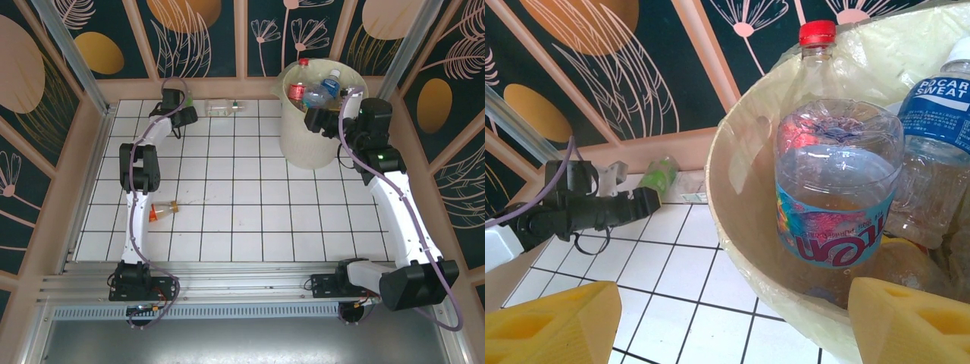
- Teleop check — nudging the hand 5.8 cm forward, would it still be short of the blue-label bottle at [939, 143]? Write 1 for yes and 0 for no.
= 1
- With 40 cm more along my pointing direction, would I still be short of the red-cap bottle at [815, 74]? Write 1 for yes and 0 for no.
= 0
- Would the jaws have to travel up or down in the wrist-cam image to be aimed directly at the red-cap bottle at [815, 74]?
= up
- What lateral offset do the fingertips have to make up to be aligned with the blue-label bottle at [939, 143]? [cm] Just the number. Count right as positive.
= 14.5
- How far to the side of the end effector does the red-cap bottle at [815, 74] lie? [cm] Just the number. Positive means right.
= 7.9
